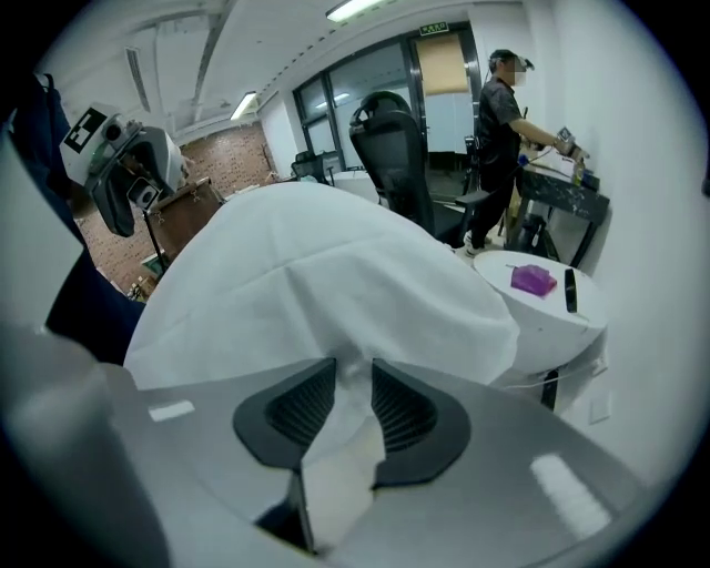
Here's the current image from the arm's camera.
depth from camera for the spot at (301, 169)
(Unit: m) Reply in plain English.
Somewhere near 2.31 metres.

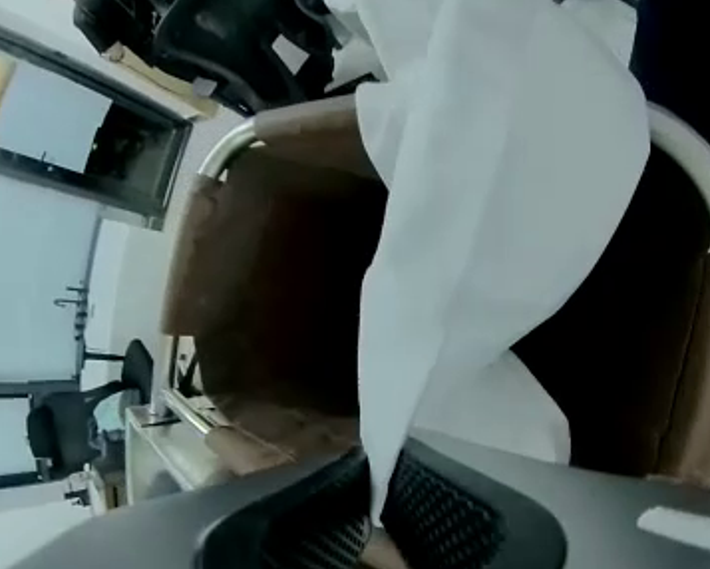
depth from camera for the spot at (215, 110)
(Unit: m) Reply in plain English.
Somewhere near 2.28 metres.

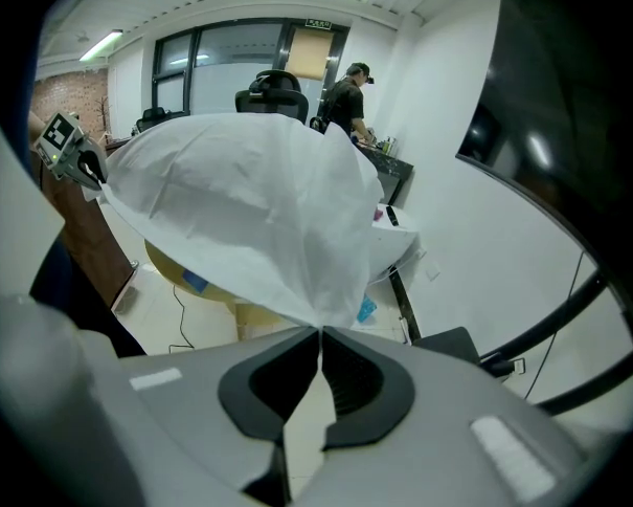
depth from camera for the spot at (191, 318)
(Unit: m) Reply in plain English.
Somewhere near 0.74 metres.

